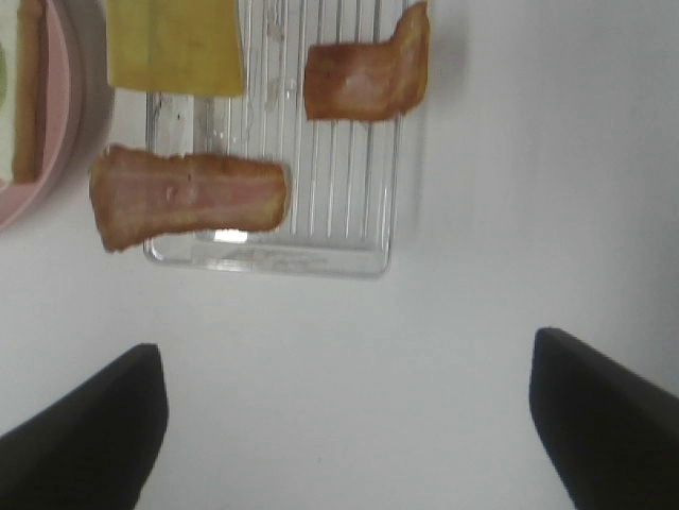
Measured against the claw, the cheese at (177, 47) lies left.
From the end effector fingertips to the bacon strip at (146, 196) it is 0.182 metres.
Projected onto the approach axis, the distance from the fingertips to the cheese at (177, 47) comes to 0.196 metres.
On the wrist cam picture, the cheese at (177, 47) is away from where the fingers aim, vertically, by 0.064 metres up.
